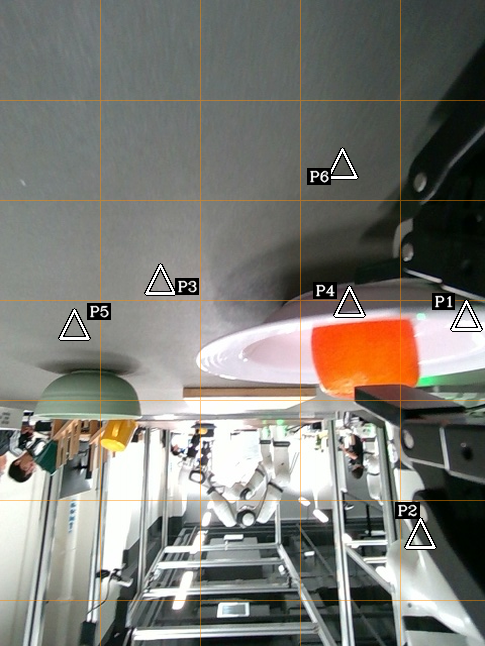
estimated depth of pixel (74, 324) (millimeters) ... 295
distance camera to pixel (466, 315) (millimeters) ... 158
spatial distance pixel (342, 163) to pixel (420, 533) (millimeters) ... 114
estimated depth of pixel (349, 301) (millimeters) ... 179
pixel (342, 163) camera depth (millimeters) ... 124
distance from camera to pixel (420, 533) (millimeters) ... 112
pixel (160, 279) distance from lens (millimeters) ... 213
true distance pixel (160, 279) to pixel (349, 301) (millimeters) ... 101
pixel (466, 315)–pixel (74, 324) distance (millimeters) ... 258
